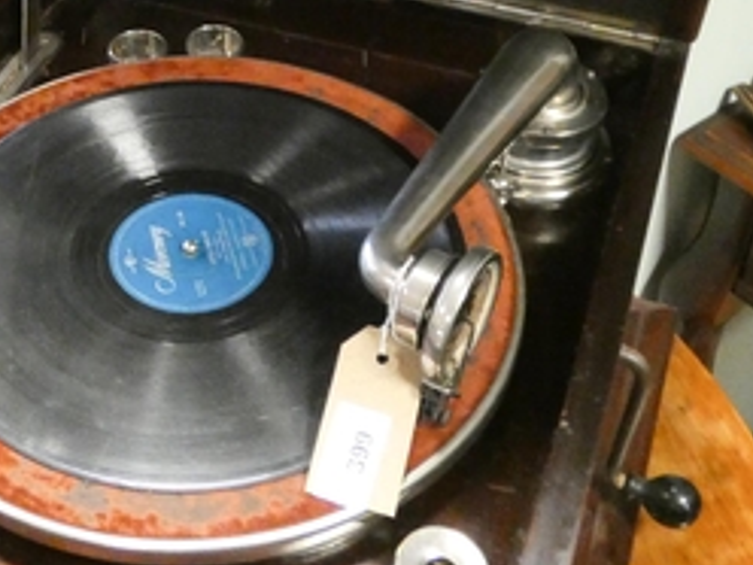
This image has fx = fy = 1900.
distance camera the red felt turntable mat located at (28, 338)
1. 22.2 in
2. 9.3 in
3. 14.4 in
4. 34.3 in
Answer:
4.
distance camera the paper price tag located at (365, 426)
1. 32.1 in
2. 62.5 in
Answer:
1.
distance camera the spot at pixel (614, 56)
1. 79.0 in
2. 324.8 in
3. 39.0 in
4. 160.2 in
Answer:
3.
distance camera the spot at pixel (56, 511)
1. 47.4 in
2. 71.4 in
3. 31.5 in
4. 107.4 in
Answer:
3.
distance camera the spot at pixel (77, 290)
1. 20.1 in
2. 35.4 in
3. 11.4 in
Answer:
2.
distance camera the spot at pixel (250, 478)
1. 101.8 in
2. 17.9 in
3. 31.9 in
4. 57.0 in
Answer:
3.
